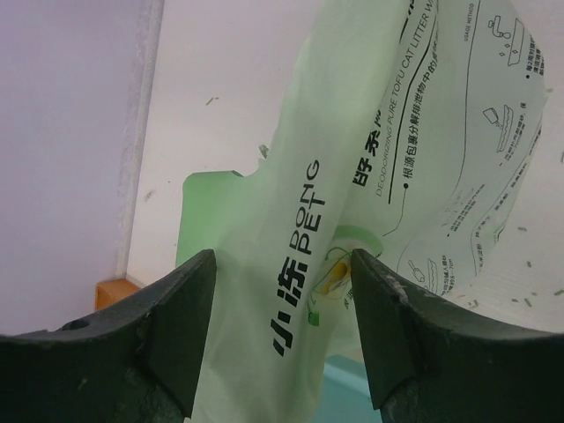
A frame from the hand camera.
Operator: What lateral offset do the fingertips have to make up to be aligned with the bag located at (353, 176)?
a: 1.0 inches to the left b: 1.0 inches to the right
Robot: b
Operator: In the left-right direction, how far is the litter box located at (348, 389) from the fingers?
a: 1.7 inches to the right b: 1.7 inches to the left
Robot: a
